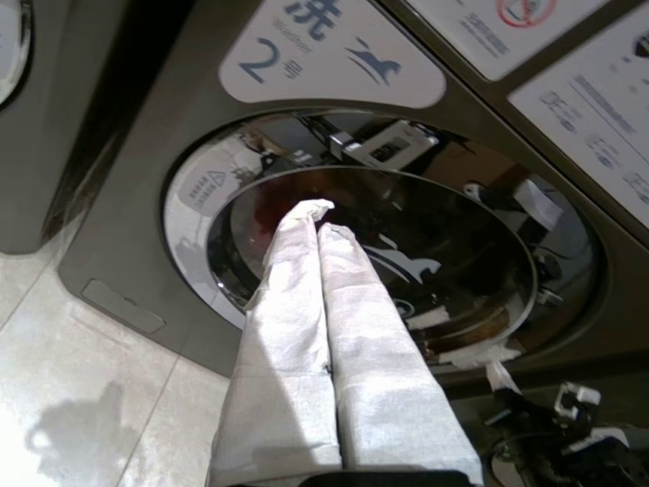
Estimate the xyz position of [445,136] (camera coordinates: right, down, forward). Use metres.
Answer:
(0.098, -0.088, 0.421)

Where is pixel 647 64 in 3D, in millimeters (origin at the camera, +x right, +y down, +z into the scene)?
(201, -112, 332)

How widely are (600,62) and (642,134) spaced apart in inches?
2.80

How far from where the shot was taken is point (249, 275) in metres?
0.720

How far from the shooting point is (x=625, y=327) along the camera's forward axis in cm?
59.2

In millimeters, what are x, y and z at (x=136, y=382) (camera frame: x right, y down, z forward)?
(-397, 293, 980)

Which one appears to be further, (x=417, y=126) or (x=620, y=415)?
(x=620, y=415)

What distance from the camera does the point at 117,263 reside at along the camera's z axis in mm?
767

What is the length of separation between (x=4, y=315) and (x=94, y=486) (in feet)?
1.218

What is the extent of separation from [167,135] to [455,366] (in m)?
0.563

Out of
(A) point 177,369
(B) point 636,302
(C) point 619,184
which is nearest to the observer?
(C) point 619,184

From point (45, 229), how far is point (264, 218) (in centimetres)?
47.4

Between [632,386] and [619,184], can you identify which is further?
[632,386]

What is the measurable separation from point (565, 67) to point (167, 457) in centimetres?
96.1

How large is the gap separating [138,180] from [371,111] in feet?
0.996

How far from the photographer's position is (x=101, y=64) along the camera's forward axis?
0.467m

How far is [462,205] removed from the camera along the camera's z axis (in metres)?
0.497

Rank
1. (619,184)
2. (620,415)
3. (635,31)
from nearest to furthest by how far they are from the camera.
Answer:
(635,31), (619,184), (620,415)

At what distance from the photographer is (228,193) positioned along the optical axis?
1.795 feet

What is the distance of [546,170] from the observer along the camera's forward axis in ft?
1.396

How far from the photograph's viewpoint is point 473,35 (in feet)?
1.120

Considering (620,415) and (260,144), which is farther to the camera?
(620,415)

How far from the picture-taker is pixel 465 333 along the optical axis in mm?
709
